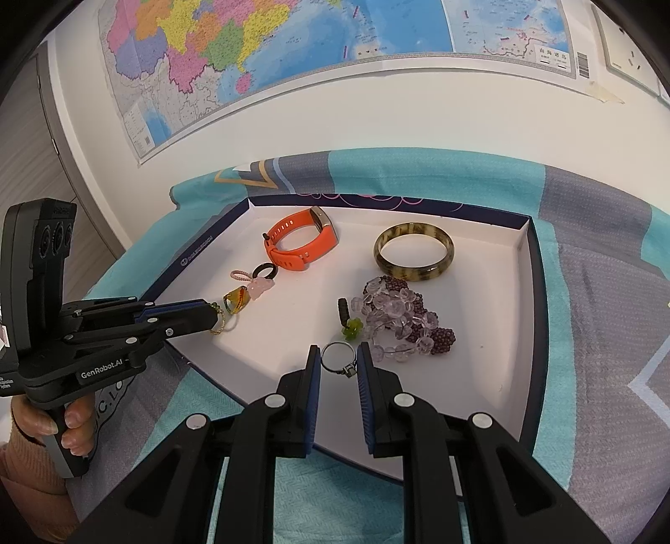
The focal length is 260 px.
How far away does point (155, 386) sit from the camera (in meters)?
0.159

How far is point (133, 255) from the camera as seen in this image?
1.193 ft

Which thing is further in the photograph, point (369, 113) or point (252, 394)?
point (369, 113)

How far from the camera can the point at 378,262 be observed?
0.184m

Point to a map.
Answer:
(318, 55)

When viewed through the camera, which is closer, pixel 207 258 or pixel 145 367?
pixel 145 367

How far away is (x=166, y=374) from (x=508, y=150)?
38.6 centimetres

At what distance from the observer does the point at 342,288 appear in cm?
18.3

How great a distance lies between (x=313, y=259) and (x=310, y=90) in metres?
0.224

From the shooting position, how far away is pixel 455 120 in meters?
0.205

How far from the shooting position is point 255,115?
0.298 m

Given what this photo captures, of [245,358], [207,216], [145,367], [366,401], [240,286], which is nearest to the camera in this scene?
[366,401]

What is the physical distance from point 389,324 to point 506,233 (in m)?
0.124

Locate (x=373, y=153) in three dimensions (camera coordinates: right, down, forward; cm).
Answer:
(4.2, -15.7, 26.6)

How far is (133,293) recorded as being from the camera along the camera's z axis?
0.265m

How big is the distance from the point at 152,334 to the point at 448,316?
0.178 metres

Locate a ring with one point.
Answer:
[337, 360]

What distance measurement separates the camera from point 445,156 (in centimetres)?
22.9

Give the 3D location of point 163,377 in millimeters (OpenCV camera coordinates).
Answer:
(-139, 71, 164)
